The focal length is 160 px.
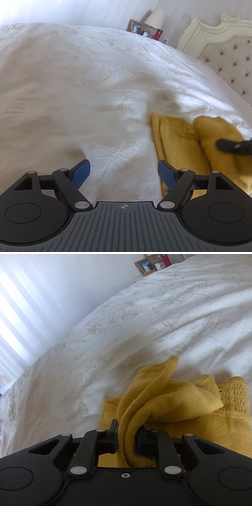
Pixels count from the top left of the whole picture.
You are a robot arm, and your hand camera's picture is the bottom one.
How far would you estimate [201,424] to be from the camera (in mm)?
149

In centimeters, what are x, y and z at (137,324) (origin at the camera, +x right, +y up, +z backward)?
(3.2, 16.2, -44.6)

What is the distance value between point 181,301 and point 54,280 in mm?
1153

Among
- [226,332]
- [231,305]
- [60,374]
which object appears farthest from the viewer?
[60,374]

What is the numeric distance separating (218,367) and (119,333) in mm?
300

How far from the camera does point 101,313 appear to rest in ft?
2.019

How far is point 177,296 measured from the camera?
44.8cm

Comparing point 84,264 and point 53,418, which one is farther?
point 84,264

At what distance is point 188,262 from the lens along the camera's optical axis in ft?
2.255

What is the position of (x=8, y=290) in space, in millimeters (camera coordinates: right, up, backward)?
(-939, 737, -877)

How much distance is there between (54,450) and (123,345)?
0.356 metres

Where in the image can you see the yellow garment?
[167,402]

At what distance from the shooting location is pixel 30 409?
429mm

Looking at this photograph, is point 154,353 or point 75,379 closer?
point 154,353

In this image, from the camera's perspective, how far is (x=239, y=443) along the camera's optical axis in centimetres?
11.9

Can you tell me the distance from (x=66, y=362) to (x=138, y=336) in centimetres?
25.9

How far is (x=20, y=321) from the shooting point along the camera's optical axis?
1.043m

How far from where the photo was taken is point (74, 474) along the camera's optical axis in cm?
5.2
